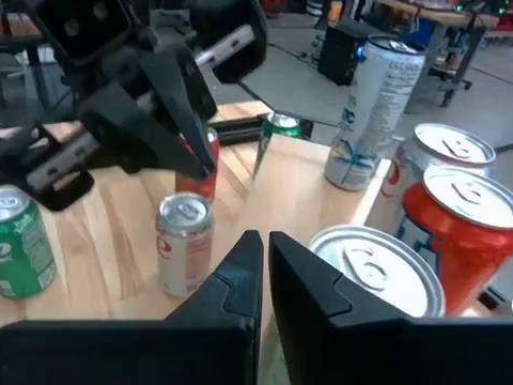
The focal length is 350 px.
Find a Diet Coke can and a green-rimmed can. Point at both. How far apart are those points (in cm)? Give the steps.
Diet Coke can: pixel (185, 213), depth ~ 37.1 cm
Green-rimmed can: pixel (280, 124), depth ~ 56.0 cm
Gap in the image plane ~ 17.9 cm
Depth gap = 56.0 - 37.1 = 18.9 cm
Straight-line distance = sqrt(gap in the image plane**2 + depth gap**2) = sqrt(17.9**2 + 18.9**2) = 26.0 cm
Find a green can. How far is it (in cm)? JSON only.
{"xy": [2, 218], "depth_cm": 33.1}
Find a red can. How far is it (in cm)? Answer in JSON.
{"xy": [466, 217], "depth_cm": 17.8}
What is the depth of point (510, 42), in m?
5.193
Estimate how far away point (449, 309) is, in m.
0.207
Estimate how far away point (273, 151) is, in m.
0.448
